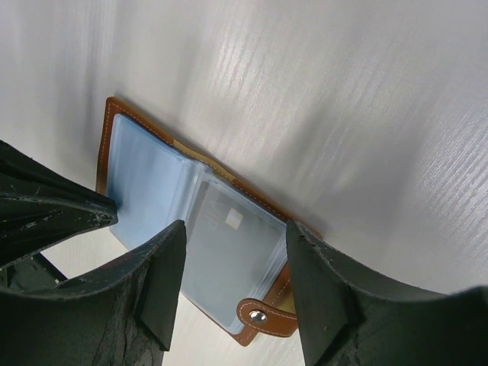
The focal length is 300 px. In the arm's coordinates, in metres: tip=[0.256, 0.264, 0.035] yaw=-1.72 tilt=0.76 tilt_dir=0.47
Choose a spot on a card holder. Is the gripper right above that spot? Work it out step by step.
Card holder: pixel (160, 181)
Where the gripper would land: (251, 215)
Error right in the picture ≈ -0.062 m
Error up in the picture ≈ 0.011 m
Picture right, in the arm's axes = (cos(yaw), sin(yaw)) = (cos(-1.72), sin(-1.72)) = (-0.149, -0.989)
Picture up, in the arm's axes = (-sin(yaw), cos(yaw)) = (0.989, -0.149)
Move = error right × picture right + error up × picture up = -0.062 × (-0.149, -0.989) + 0.011 × (0.989, -0.149) = (0.020, 0.060) m
Goal = tip + move = (0.256, 0.264) + (0.020, 0.060) = (0.276, 0.324) m
Distance to move = √(0.020² + 0.060²) = 0.063 m
Lined up (within 0.02 m)? 0.063 ≥ 0.02, so no
